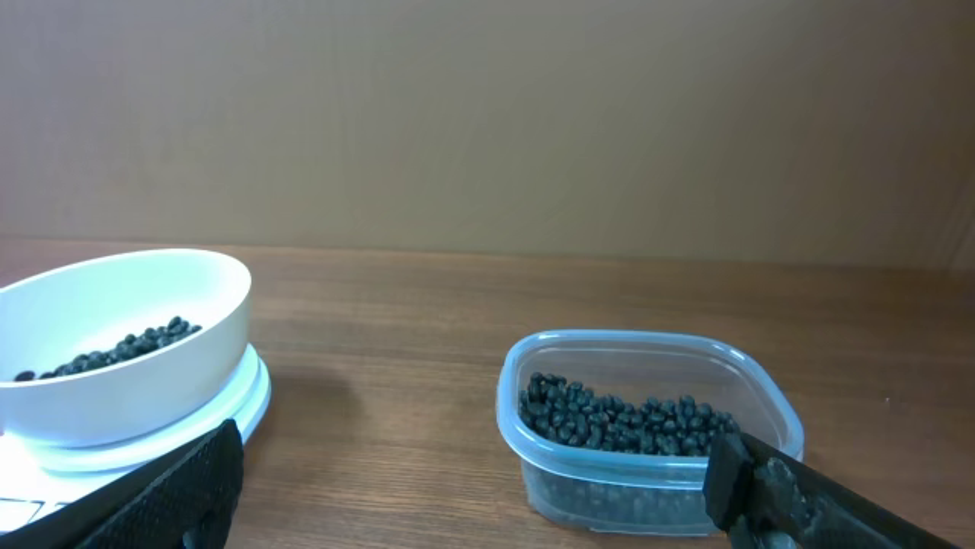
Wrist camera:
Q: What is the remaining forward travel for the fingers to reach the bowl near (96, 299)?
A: about 9.8 in
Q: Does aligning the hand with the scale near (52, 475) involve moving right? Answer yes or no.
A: no
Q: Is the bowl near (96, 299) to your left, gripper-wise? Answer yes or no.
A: yes
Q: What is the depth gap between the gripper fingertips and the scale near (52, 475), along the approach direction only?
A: about 5.4 in
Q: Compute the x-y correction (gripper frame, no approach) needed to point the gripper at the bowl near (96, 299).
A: left: 11.4 in / down: 3.9 in
